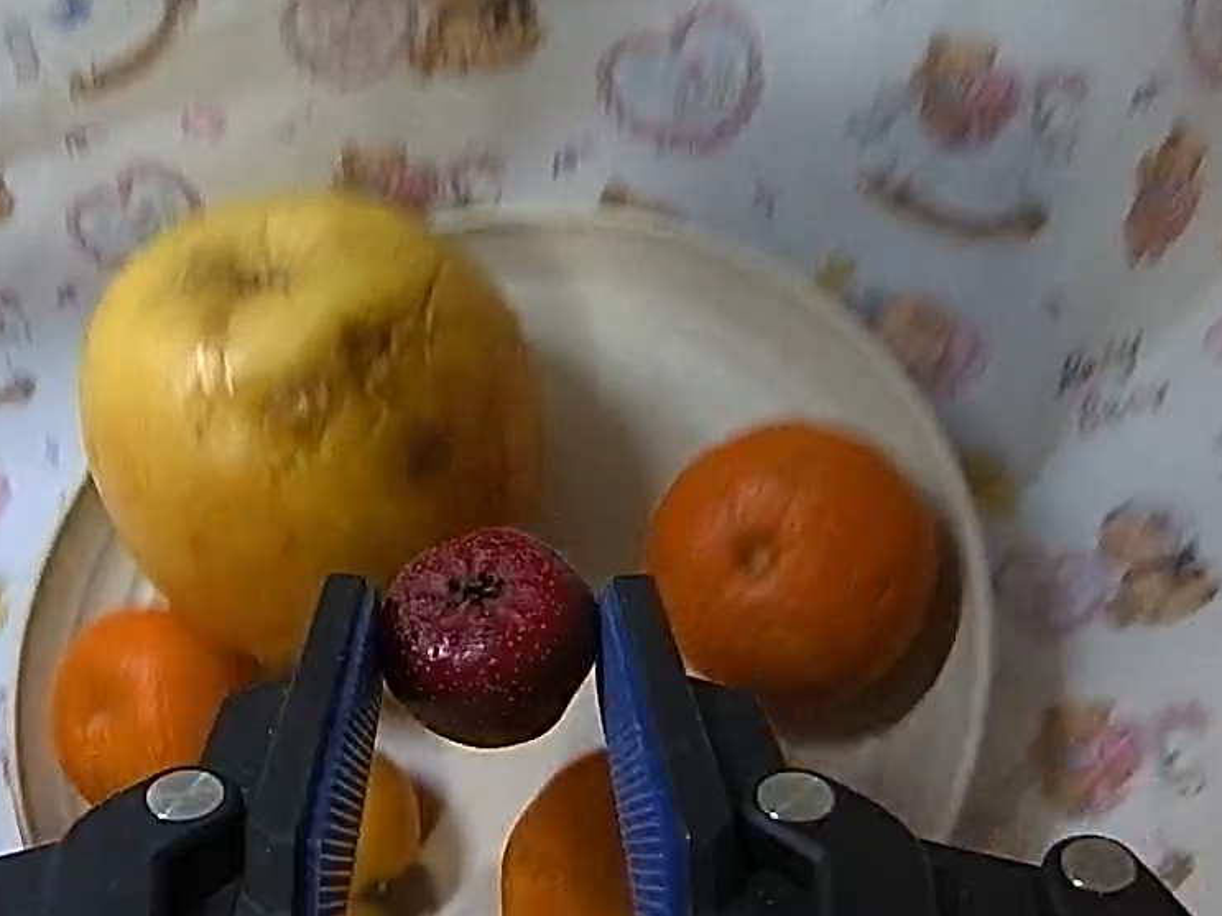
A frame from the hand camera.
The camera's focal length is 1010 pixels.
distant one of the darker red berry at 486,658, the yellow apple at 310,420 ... the yellow apple
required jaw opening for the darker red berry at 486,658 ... 2.6 cm
